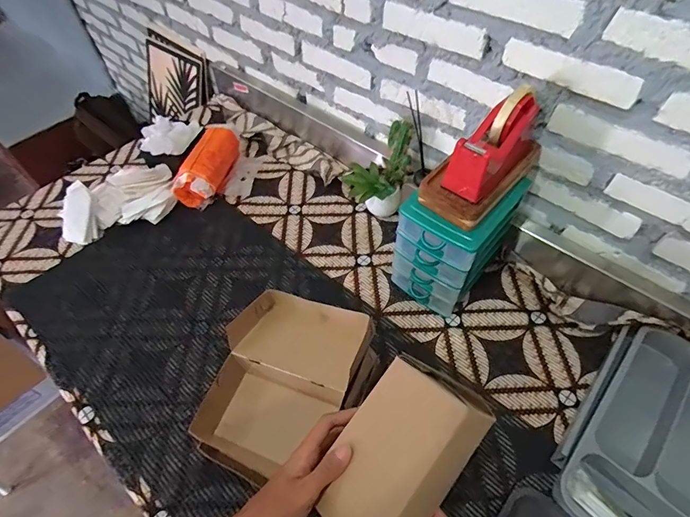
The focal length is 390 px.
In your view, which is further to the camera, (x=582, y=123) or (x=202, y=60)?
(x=202, y=60)

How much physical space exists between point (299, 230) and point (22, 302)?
543 millimetres

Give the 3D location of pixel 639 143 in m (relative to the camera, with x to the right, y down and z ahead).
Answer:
(0.398, -0.155, 0.525)

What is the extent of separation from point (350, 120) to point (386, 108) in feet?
0.409

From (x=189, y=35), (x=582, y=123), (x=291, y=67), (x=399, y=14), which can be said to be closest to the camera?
(x=582, y=123)

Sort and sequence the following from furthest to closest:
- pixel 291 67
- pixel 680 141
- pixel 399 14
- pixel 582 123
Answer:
pixel 291 67, pixel 399 14, pixel 582 123, pixel 680 141

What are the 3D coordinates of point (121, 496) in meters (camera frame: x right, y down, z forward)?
(-0.706, 0.751, 1.229)

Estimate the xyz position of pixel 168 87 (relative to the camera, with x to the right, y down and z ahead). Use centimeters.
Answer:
(-57.3, -55.6, 126.6)

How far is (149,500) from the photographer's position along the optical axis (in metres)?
0.539

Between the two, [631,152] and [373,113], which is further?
[373,113]

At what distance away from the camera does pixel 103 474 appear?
1270 millimetres

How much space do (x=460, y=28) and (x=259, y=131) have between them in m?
0.598

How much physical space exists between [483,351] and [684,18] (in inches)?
19.95

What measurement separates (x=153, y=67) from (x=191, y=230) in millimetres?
726

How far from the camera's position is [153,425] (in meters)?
0.602

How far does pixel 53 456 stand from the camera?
4.303ft

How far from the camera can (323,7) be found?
2.411 feet

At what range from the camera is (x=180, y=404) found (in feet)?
2.044

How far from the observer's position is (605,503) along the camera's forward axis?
0.474m

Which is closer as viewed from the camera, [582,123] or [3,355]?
[582,123]

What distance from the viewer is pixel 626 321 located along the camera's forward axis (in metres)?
0.636

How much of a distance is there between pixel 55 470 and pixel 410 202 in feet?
4.863

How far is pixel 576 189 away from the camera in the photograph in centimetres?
63.1
